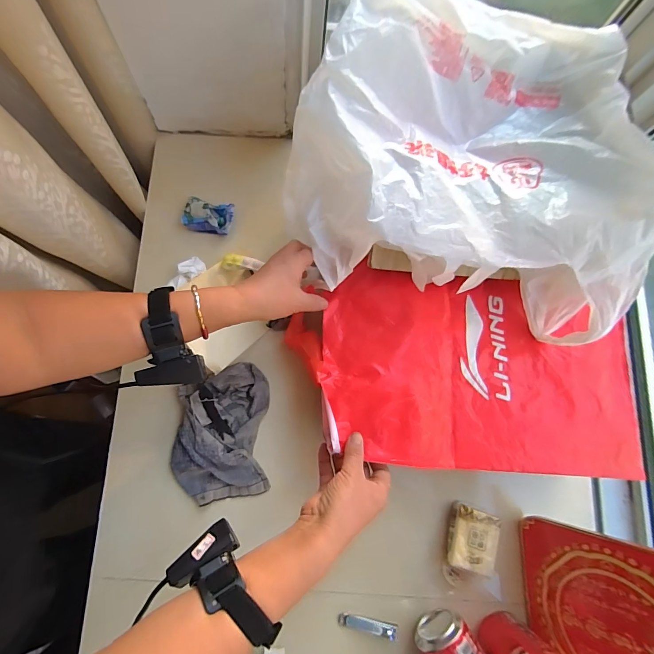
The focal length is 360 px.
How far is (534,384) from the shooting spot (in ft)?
1.563

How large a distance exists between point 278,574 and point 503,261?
0.379m

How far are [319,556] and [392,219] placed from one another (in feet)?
1.109

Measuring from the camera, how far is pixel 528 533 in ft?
1.641

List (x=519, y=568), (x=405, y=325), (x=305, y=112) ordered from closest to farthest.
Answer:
(x=305, y=112) → (x=405, y=325) → (x=519, y=568)

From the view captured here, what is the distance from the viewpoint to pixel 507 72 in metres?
0.465

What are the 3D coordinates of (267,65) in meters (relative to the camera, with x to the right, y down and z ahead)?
(-0.085, -0.359, 0.497)

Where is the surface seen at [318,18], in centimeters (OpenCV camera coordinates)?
(-1.6, -42.3, 50.5)

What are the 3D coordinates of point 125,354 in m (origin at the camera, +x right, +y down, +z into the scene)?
(-0.204, 0.027, 0.338)

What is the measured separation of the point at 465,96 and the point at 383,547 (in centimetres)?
59.2

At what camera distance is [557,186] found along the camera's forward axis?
43.7 cm

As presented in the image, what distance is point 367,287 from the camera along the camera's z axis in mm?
476

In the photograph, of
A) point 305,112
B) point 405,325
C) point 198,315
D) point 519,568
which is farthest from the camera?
point 519,568

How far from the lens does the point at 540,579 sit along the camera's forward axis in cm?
47.9

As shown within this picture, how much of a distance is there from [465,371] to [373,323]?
128 mm

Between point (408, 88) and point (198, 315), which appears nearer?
point (198, 315)

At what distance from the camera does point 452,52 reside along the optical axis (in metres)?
0.443

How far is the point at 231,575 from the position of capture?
0.988ft

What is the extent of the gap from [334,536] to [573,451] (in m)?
0.310

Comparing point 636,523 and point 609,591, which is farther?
point 636,523

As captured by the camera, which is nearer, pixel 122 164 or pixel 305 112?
pixel 305 112

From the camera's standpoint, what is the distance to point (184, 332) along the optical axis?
36.3 cm

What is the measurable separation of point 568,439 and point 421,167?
36.2 cm
